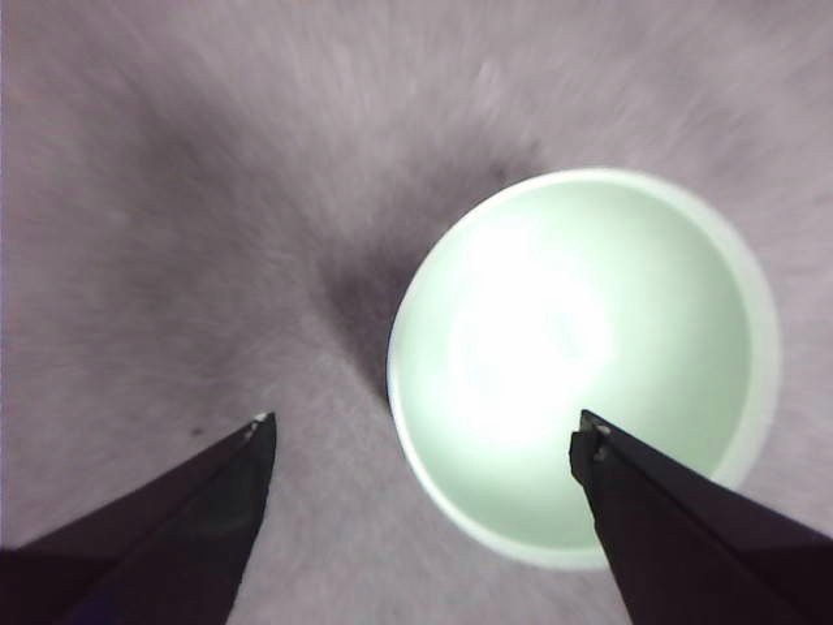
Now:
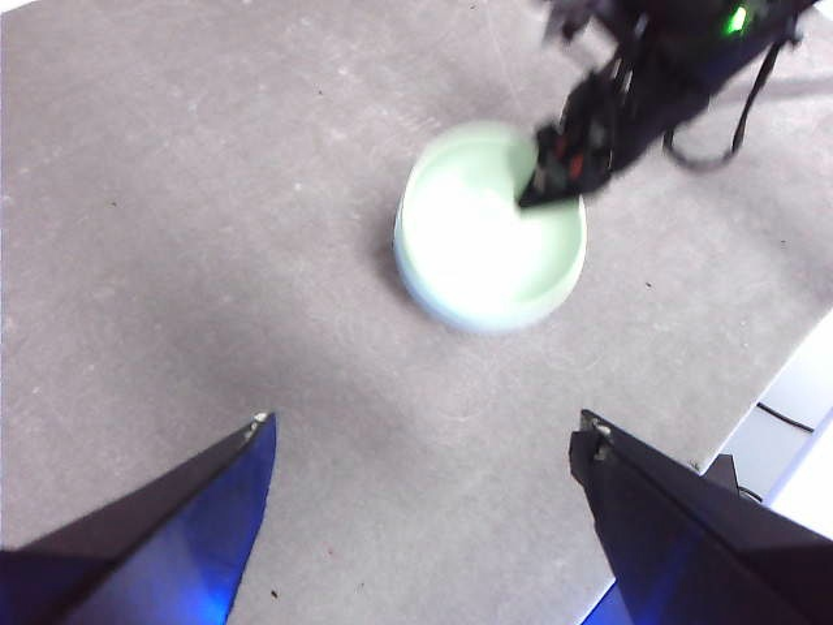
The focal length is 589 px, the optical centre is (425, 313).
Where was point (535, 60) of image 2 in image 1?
out of view
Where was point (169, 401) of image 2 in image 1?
[35, 409]
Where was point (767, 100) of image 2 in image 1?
out of view
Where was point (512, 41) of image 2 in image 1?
out of view
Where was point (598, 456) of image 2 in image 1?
on the gripper
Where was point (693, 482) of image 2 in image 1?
on the gripper
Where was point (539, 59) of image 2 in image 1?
out of view
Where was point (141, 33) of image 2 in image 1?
out of view
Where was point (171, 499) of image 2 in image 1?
on the gripper
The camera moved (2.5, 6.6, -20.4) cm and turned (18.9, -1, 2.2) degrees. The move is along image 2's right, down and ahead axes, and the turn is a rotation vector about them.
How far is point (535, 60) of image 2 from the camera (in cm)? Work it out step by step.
Match in image 1: out of view, so can't triangulate
Depth by eye: about 67.3 cm
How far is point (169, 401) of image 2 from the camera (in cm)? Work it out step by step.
Match in image 1: (35, 409)
Lens distortion: small
Without the rotation = (35, 409) rotated by (-18.9, 1, -2.2) degrees = (11, 643)
Parallax in y = 643 - 401 = 242 px
Pixels from centre = 643 - 313 = 330 px
Depth = (focal length * move down - pixels from centre * move ahead) / parallax = (589 * 6.6 - 330 * (-20.4)) / 242 = (3887.4 - (-6732)) / 242 = 10619.4 / 242 = 43.9 cm
